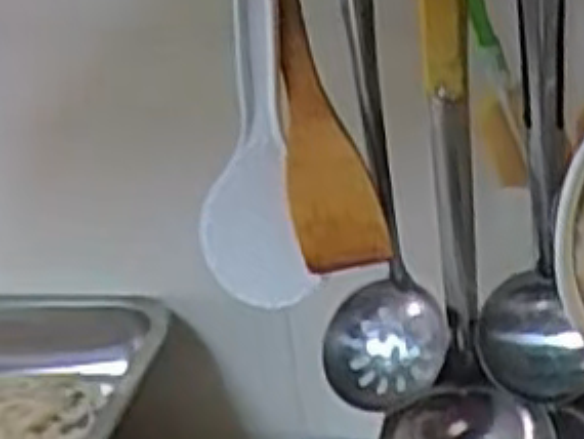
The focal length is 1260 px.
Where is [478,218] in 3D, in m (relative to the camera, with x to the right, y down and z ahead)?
(0.101, -0.001, 0.677)

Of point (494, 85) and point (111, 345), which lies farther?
point (111, 345)

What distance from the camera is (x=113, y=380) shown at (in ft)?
2.88

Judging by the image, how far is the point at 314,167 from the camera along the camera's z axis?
649 millimetres

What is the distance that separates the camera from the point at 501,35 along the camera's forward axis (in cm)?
62.4

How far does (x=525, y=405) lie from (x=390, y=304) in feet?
0.31

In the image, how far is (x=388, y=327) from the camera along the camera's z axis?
0.69m

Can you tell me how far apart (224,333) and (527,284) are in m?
0.35

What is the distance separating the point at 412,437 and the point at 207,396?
261 millimetres

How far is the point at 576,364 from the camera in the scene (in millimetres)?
632

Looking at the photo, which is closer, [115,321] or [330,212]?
[330,212]

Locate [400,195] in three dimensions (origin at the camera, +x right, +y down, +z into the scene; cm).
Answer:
(6.6, -1.4, 76.7)

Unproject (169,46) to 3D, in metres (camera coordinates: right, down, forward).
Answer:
(-0.082, -0.117, 0.870)

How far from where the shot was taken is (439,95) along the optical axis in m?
0.61

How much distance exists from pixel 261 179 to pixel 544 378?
177 mm

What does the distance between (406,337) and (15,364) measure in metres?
0.34

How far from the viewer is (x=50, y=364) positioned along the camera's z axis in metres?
0.89

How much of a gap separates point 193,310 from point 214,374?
55 mm

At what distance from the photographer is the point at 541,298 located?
641 mm

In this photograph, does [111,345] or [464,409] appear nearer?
[464,409]

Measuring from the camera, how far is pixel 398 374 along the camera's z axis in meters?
0.68
